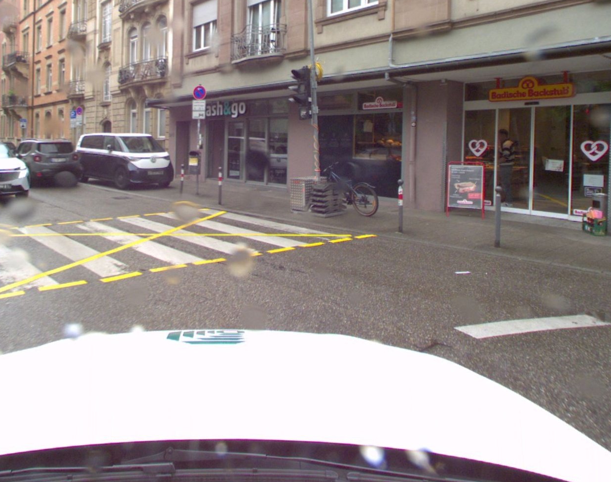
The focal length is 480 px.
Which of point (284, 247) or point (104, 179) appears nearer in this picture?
point (284, 247)

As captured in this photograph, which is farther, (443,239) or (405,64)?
(405,64)

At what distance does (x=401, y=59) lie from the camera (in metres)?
11.9

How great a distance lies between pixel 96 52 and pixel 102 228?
20371 mm

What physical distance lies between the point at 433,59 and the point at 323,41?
3457mm

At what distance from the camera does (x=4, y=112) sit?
38.2m

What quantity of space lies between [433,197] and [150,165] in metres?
8.64

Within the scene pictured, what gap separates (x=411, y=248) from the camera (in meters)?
7.87

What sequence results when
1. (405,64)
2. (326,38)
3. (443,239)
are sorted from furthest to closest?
(326,38) > (405,64) > (443,239)

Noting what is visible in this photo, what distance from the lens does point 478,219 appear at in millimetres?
10699

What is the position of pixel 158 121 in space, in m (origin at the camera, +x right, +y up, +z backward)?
(-6.72, 5.28, -20.62)

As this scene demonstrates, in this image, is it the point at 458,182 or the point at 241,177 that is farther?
the point at 241,177

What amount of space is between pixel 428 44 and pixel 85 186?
38.0 feet

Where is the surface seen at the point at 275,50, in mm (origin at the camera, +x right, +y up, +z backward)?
(-912, 5813, -14325)

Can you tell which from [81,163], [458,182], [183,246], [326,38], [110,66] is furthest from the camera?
[110,66]

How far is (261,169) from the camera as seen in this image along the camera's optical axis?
737 inches

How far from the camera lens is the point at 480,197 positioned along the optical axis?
10.9 metres

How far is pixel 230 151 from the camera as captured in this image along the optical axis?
19.6 meters

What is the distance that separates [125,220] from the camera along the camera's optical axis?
932 cm

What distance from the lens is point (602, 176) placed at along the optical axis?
10147 millimetres

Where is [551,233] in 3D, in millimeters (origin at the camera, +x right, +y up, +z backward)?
(4040, 222, -9433)

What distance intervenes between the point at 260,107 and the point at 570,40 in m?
10.4

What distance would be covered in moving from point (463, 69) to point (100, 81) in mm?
21167
